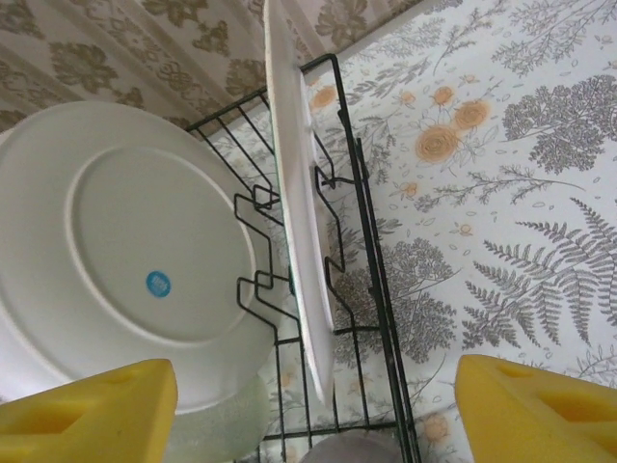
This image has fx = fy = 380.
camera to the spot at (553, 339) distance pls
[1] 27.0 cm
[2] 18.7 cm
1
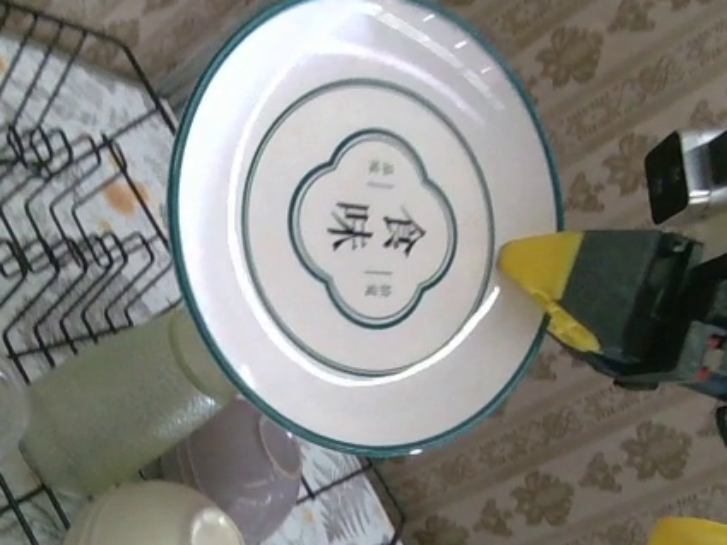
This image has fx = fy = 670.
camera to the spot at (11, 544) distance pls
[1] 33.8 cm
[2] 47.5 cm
1
